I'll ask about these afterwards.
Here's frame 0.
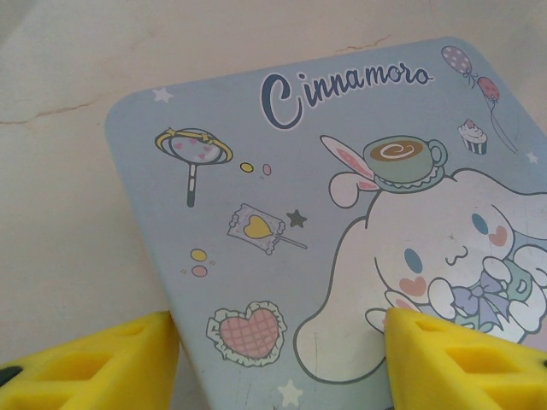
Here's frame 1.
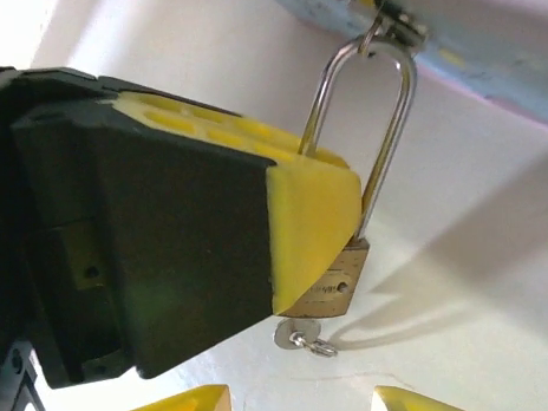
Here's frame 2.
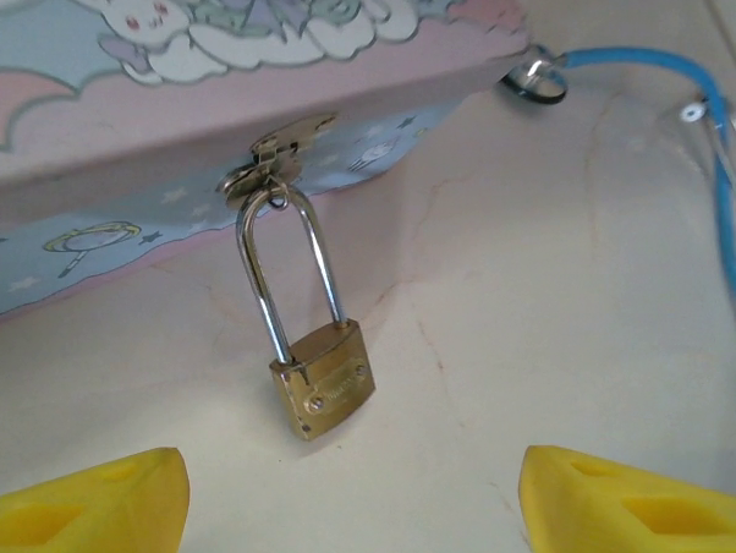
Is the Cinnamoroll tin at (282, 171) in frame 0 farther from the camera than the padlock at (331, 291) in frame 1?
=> no
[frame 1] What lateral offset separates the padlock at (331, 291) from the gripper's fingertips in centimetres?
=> right 0.9 centimeters
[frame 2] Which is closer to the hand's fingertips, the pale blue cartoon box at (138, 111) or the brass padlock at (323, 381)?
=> the brass padlock
